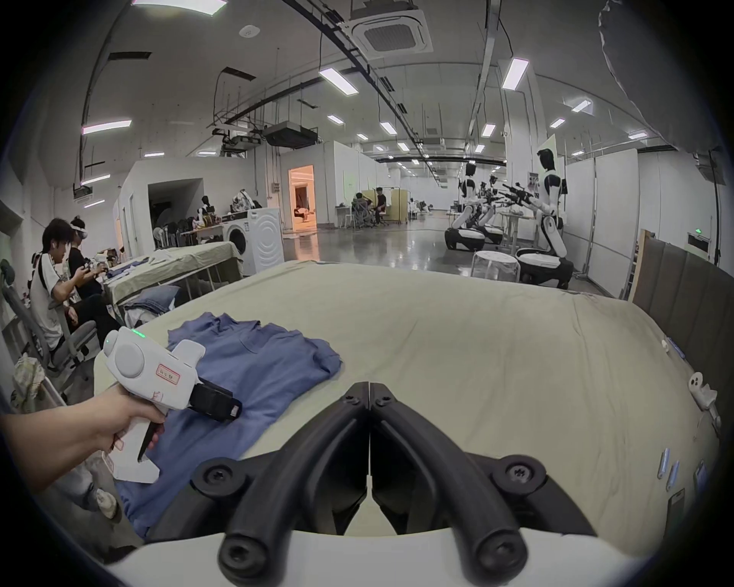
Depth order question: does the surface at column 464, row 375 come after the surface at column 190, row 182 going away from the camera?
No.
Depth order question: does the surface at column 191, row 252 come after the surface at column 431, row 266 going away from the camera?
No.
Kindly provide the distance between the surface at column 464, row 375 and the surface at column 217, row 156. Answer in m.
8.40m.
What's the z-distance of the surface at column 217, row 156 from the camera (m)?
5.12m.
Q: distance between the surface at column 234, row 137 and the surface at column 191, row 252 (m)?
6.46m.
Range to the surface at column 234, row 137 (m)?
4.91m.
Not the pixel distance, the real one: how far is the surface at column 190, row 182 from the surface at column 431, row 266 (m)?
7.43m.
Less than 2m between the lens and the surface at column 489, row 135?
No.
